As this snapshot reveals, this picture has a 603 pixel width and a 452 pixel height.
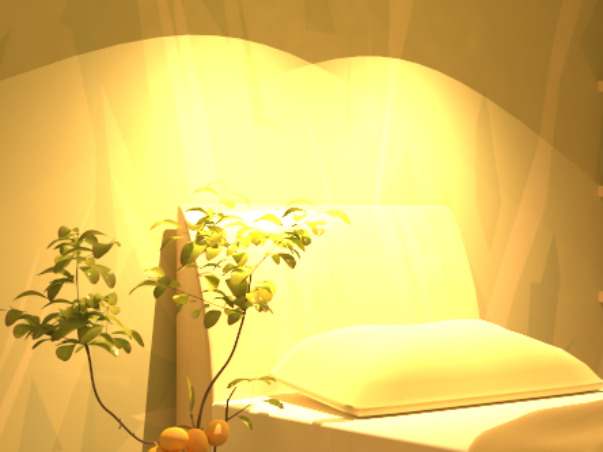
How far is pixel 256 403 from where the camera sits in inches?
122

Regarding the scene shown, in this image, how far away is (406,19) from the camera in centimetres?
385

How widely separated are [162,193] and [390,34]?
0.97 m

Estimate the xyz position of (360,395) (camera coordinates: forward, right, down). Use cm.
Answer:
(286, 14, 40)

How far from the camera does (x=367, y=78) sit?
3745 millimetres

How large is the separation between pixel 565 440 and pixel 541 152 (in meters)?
2.10

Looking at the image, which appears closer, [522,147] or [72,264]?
[72,264]

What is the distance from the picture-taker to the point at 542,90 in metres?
4.27

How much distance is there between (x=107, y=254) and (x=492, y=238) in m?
1.46

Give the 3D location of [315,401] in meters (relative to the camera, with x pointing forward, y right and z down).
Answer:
(3.13, 0.04, 0.45)

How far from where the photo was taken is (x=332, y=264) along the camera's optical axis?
137 inches

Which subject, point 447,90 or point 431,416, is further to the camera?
point 447,90

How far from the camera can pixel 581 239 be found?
4413 millimetres

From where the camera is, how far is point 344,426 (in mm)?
2740

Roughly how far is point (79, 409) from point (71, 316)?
630 mm

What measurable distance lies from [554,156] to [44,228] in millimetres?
1991

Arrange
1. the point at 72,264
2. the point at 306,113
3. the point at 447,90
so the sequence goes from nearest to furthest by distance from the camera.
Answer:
1. the point at 72,264
2. the point at 306,113
3. the point at 447,90

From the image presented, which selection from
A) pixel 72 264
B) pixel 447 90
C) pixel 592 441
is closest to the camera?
pixel 592 441

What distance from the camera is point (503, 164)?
163 inches

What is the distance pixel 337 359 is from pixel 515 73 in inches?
61.7

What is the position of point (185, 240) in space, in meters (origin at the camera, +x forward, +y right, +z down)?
(3.25, -0.30, 0.04)

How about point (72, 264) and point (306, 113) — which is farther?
point (306, 113)

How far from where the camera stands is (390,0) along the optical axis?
3.80 metres
